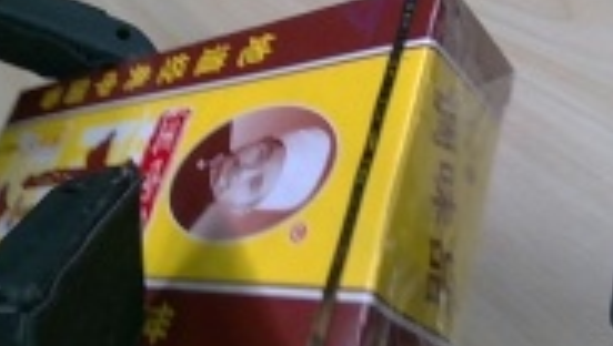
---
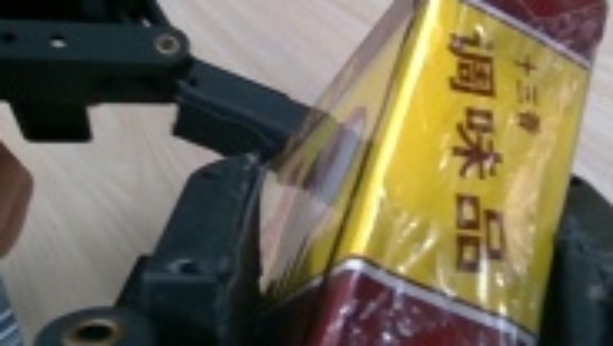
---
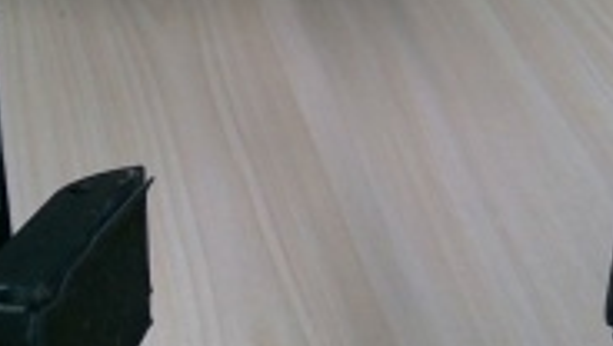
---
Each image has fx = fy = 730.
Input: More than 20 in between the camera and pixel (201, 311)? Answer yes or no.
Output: No.
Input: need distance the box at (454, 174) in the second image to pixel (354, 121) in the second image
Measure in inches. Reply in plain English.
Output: The Euclidean distance from the box at (454, 174) in the second image to pixel (354, 121) in the second image measures 0.7 in.
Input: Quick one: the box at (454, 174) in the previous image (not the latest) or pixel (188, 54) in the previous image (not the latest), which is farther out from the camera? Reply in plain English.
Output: Given pixel (188, 54) in the previous image (not the latest) and the box at (454, 174) in the previous image (not the latest), the farther one from the lens is pixel (188, 54) in the previous image (not the latest).
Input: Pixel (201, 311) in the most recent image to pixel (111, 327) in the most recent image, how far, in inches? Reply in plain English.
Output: As the crow flies, pixel (201, 311) in the most recent image to pixel (111, 327) in the most recent image is 5.5 in.
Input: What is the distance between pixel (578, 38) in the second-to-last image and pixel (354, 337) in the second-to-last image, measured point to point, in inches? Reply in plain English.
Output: From pixel (578, 38) in the second-to-last image to pixel (354, 337) in the second-to-last image it is 1.9 in.
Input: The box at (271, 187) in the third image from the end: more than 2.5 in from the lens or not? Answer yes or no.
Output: Yes.
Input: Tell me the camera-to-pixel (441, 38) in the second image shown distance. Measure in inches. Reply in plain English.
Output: Pixel (441, 38) in the second image shown is at a depth of 3.3 in.
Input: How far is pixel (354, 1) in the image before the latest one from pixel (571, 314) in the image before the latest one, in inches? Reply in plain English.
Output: A straight line from pixel (354, 1) in the image before the latest one to pixel (571, 314) in the image before the latest one would be 10.5 in long.
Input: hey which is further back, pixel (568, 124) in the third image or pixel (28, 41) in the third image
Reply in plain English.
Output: Of pixel (568, 124) in the third image and pixel (28, 41) in the third image, the one with the larger depth is pixel (28, 41) in the third image.
